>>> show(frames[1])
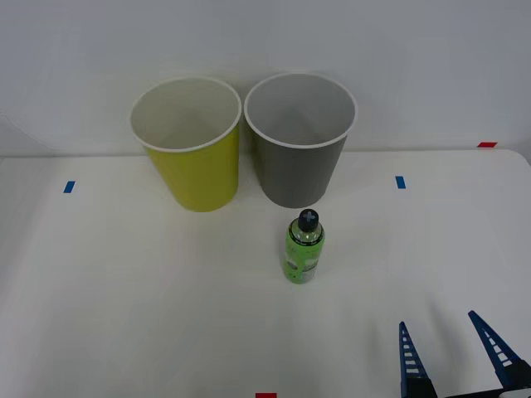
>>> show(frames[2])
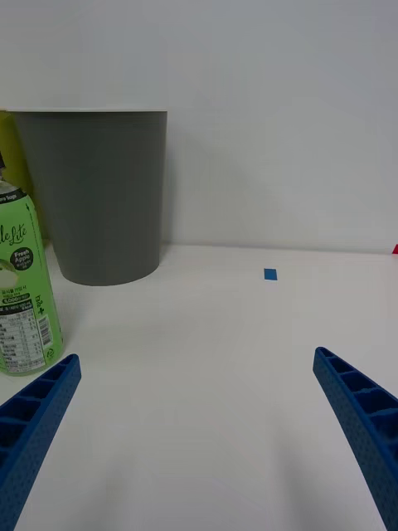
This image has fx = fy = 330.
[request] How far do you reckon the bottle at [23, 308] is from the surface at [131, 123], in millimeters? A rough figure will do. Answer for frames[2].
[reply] 234mm
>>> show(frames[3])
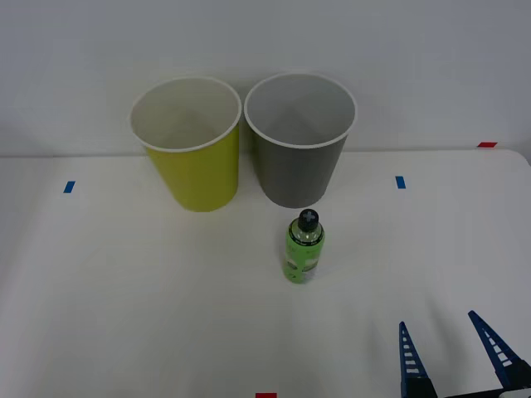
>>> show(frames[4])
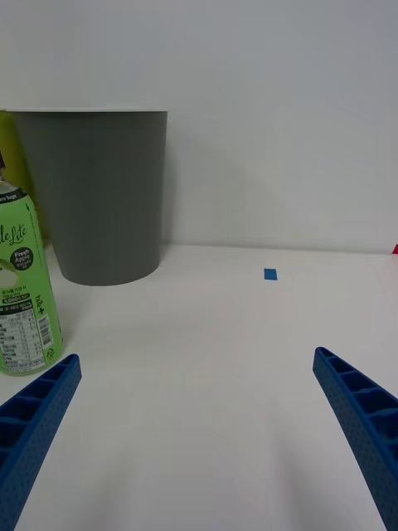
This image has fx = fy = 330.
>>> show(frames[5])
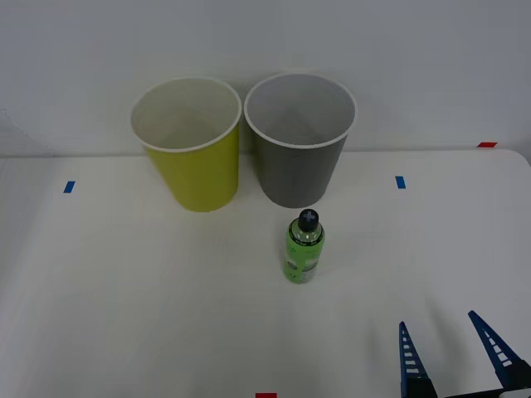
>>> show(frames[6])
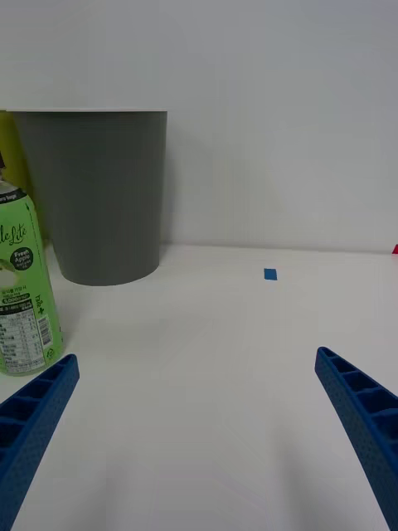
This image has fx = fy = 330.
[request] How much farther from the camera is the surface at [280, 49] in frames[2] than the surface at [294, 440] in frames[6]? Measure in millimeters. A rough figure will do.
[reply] 211mm
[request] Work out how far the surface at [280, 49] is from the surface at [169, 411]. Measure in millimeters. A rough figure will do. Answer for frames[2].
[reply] 491mm
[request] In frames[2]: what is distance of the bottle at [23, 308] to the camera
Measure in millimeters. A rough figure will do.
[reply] 276mm
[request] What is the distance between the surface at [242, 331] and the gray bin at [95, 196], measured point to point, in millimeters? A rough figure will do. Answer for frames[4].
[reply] 240mm
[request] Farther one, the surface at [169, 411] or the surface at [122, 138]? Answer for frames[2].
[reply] the surface at [122, 138]
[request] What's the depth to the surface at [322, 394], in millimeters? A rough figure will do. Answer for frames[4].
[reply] 289mm
